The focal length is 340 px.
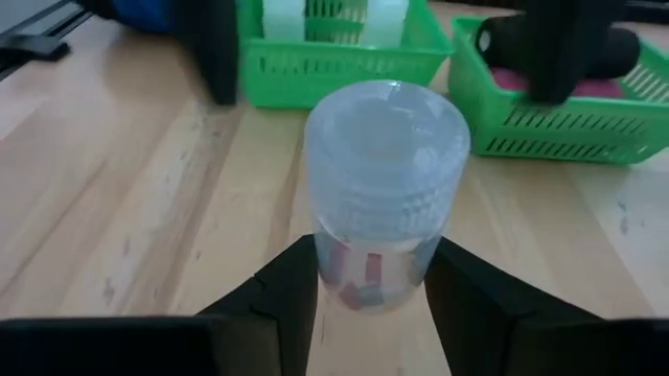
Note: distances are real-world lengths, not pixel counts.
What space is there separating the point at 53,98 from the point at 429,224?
11.54 inches

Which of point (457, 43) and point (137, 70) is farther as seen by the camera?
point (137, 70)

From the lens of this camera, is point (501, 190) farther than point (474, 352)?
Yes

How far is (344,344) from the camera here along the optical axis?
0.473ft

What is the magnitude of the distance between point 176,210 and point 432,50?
0.182m

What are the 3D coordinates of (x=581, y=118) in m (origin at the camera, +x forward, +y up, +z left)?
(0.201, 0.043, -0.148)

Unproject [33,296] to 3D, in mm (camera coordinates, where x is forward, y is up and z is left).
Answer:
(147, -47, 133)

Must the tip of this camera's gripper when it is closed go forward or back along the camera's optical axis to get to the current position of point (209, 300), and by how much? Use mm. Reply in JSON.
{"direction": "forward", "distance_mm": 43}

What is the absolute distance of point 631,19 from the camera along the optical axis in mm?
449

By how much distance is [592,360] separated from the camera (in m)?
0.043

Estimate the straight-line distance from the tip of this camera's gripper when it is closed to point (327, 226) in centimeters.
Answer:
4.5

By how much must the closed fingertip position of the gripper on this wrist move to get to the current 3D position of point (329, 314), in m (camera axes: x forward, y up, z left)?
(0.043, -0.038, 0.014)

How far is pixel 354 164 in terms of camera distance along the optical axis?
2.44 inches

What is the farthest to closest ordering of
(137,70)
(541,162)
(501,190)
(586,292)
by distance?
(137,70) → (541,162) → (501,190) → (586,292)

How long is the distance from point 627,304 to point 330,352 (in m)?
0.152

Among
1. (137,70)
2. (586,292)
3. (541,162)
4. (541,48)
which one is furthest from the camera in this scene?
(137,70)

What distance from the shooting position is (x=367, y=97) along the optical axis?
70 mm

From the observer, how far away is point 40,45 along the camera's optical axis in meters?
0.273

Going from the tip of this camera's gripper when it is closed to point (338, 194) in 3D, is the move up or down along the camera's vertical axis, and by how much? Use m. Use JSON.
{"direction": "up", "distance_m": 0.018}

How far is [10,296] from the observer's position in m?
0.146

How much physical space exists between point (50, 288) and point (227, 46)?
15.4cm

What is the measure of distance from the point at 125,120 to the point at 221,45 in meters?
0.209

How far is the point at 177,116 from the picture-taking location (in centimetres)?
23.9

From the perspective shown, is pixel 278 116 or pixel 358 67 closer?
pixel 358 67

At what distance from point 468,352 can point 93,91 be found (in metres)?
0.298

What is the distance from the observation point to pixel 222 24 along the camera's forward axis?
6.4 centimetres

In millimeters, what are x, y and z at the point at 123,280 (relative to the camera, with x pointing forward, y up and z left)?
(155, -42, 99)
